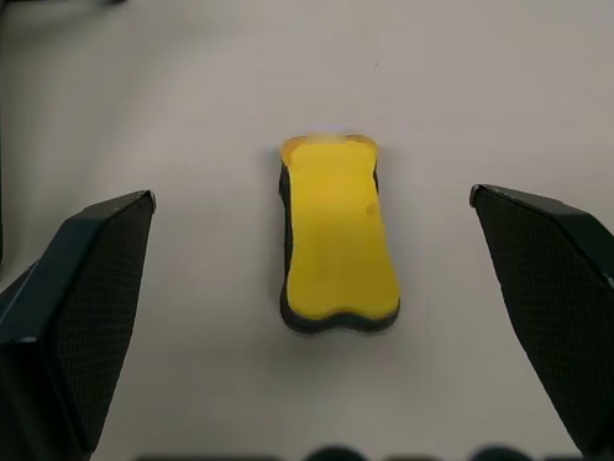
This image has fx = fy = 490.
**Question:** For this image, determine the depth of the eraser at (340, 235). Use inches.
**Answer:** Approx. 6.4 inches.

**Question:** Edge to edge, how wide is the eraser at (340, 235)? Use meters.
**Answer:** Approx. 0.034 meters.

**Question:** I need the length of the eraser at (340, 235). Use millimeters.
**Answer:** Approx. 69 millimeters.

